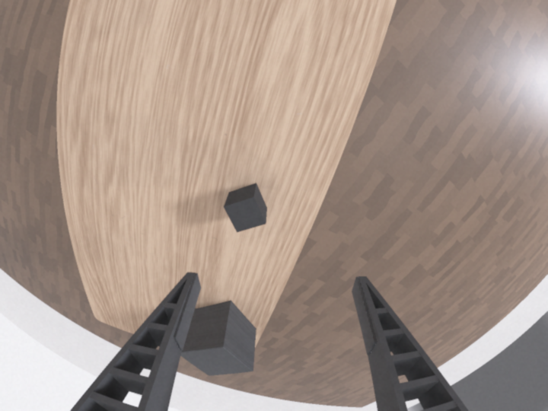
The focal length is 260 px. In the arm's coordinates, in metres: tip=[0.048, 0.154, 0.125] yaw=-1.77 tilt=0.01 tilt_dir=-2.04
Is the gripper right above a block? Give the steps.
Block: at (246, 208)
Going straight down, the gripper lands at: (277, 199)
Gap right in the image ≈ -0.021 m
Gap up in the image ≈ 0.004 m
Image right, in the arm's axes = (cos(yaw), sin(yaw)) = (cos(-1.77), sin(-1.77)) = (-0.198, -0.980)
Image up, in the arm's axes = (-sin(yaw), cos(yaw)) = (0.980, -0.198)
Move = gap right × image right + gap up × image up = -0.021 × (-0.198, -0.980) + 0.004 × (0.980, -0.198) = (0.008, 0.020) m
New position = tip + move = (0.048, 0.154) + (0.008, 0.020) = (0.056, 0.174) m
Distance to move = √(0.008² + 0.020²) = 0.022 m
Lined up (within 0.02 m)? 0.022 ≥ 0.02, so no
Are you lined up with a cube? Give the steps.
Cube: at (220, 340)
Going straight down, the gripper lands at: (277, 199)
Gap right in the image ≈ -0.049 m
Gap up in the image ≈ -0.121 m
Image right, in the arm's axes = (cos(yaw), sin(yaw)) = (cos(-1.77), sin(-1.77)) = (-0.198, -0.980)
Image up, in the arm's axes = (-sin(yaw), cos(yaw)) = (0.980, -0.198)
Move = gap right × image right + gap up × image up = -0.049 × (-0.198, -0.980) + (-0.121) × (0.980, -0.198) = (-0.109, 0.072) m
New position = tip + move = (0.048, 0.154) + (-0.109, 0.072) = (-0.061, 0.226) m
Distance to move = √((-0.109)² + 0.072²) = 0.131 m
Lined up (within 0.02 m)? 0.131 ≥ 0.02, so no
